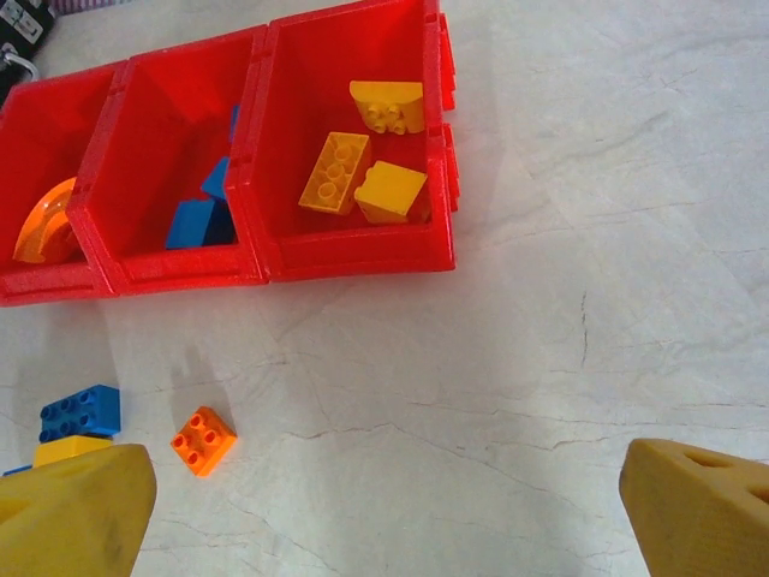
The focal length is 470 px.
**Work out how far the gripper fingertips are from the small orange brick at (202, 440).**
9.4 inches.

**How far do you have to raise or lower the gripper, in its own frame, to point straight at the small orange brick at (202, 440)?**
Down: 5.6 inches.

